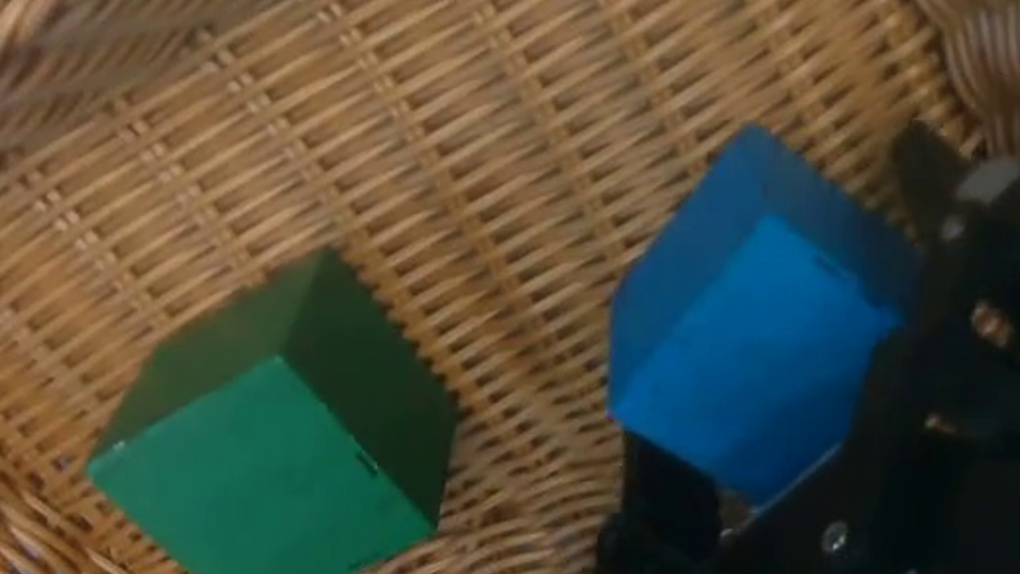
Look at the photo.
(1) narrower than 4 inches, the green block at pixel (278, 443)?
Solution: Yes
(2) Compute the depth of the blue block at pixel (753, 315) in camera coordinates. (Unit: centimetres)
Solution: Roughly 21 centimetres
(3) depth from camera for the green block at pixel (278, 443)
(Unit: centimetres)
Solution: Roughly 23 centimetres
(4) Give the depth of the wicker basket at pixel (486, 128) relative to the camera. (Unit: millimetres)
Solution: Roughly 251 millimetres
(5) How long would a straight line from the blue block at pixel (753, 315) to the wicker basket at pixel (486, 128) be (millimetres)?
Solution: Roughly 78 millimetres
